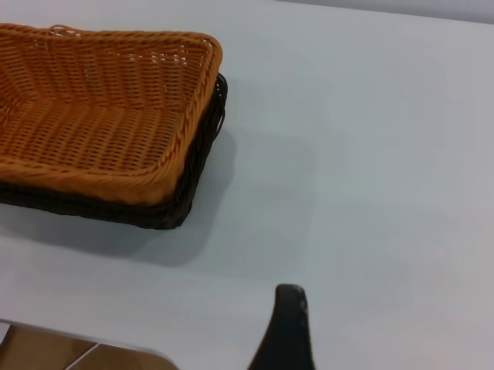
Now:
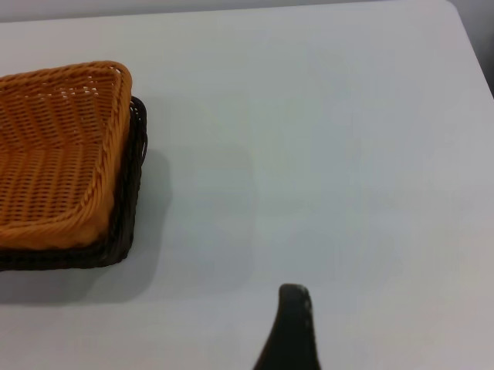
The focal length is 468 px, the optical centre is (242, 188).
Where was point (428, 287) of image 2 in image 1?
[477, 322]
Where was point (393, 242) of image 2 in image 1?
[449, 269]
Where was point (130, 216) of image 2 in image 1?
[195, 187]
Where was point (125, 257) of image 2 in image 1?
[179, 225]
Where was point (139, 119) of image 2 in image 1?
[219, 94]
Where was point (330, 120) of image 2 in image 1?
[407, 134]
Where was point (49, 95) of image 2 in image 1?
[140, 56]
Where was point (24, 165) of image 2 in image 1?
[102, 119]
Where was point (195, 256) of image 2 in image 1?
[247, 239]
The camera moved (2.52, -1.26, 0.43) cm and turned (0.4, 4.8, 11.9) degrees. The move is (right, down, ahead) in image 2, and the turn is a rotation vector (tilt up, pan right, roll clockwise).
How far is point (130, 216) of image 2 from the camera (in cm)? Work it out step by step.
Match in image 1: (195, 187)
Lens distortion: small
Corrected for the turn = (195, 187) rotated by (-0.4, -4.8, -11.9) degrees = (156, 204)
Disparity in x = 156 - 130 = 26 px
Pixels from centre = 156 - 242 = -86 px
Depth = (focal length · move right - pixels from centre · move ahead) / disparity = (468 · 2.52 - (-86) · 0.43) / 26 = (1179.36 - (-36.98)) / 26 = 1216.34 / 26 = 46.8 cm
